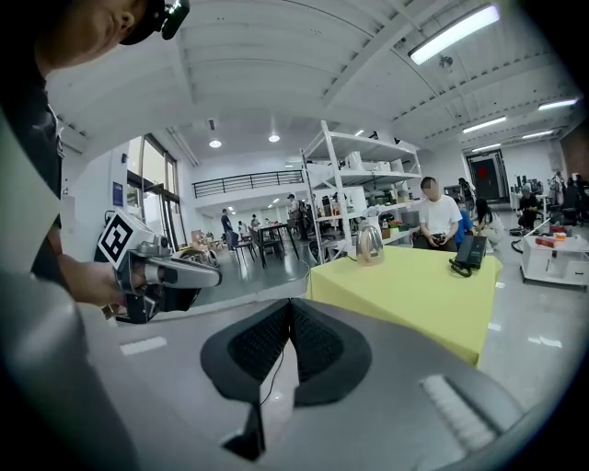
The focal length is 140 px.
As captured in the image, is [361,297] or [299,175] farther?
[299,175]

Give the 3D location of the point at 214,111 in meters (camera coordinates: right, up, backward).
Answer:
(-1.023, 1.576, -1.374)

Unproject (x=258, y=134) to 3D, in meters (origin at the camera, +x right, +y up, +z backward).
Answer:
(-1.517, 4.285, -5.446)

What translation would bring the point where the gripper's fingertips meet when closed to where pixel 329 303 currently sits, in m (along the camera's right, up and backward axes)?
(0.197, -0.313, -0.536)

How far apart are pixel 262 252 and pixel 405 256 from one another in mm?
2281

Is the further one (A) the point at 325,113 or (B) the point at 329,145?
(A) the point at 325,113

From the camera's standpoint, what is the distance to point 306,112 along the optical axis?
176.5cm

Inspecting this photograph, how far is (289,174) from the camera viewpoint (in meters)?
7.093

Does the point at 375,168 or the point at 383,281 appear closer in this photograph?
the point at 383,281

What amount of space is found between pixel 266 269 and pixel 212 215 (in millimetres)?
5406

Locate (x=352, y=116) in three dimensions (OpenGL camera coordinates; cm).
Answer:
(110.6, 207.6, -200.0)

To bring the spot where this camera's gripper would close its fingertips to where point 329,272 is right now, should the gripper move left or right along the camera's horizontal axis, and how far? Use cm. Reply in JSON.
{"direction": "right", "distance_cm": 20.8}

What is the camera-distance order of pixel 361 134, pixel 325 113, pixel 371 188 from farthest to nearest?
pixel 361 134 → pixel 371 188 → pixel 325 113

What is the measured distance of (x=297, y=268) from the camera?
7.227ft

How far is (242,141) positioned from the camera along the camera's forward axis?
5.678 metres

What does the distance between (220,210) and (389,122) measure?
23.629 feet

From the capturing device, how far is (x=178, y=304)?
0.580 feet

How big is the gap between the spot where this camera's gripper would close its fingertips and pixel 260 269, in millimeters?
2507

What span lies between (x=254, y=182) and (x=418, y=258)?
7.120 metres

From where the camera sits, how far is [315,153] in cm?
164.4

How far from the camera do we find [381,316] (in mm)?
351

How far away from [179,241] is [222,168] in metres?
3.993

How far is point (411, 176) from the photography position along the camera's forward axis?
167.6cm

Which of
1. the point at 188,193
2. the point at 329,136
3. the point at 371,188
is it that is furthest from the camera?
the point at 188,193

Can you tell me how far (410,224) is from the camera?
5.930 feet

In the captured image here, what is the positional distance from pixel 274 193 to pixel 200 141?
423.4cm

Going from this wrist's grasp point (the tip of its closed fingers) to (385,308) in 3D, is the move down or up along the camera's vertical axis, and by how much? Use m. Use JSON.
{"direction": "down", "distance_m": 0.188}
